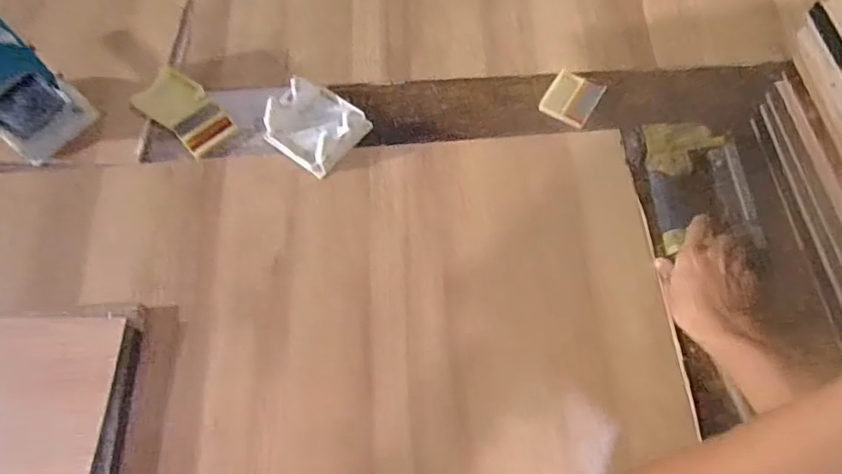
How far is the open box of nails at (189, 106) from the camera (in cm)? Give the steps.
Endpoints: (154, 80), (225, 139)
Physical span ≈ 12.7 cm
Span in the image = √((225 − 154)² + (139 − 80)²) = 92 px
Focal length ≈ 520 px
Distance from the camera = focal length × physical span ÷ span in the image = 520 × 12.7 ÷ 92 = 71.8 cm
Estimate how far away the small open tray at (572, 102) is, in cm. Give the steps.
Endpoints: (548, 87), (594, 110)
Physical span ≈ 7.0 cm
Span in the image = √((594 − 548)² + (110 − 87)²) = 51 px
Distance from the camera = focal length × physical span ÷ span in the image = 520 × 7.0 ÷ 51 = 71.4 cm
